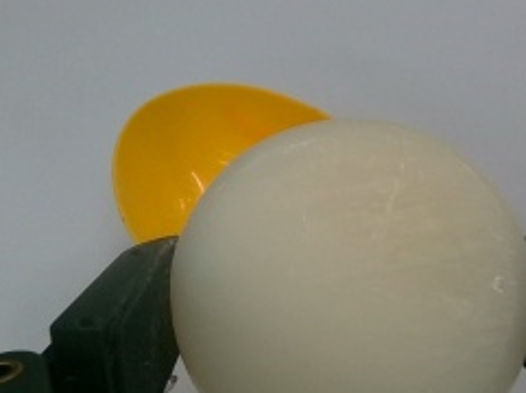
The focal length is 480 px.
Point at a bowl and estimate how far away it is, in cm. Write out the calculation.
Pixel: (195, 153)
Endpoints: (116, 204), (262, 90)
Apparent size = sqrt((262 - 116)**2 + (204 - 90)**2) = 185 px
Actual size ~ 6.2 cm
Distance = focal length * actual size / apparent size = 480 * 6.2 / 185 = 16.1 cm
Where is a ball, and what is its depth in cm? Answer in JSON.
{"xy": [352, 298], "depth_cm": 7.7}
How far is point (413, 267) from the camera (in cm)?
7.8
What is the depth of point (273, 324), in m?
0.08
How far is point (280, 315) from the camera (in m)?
0.08
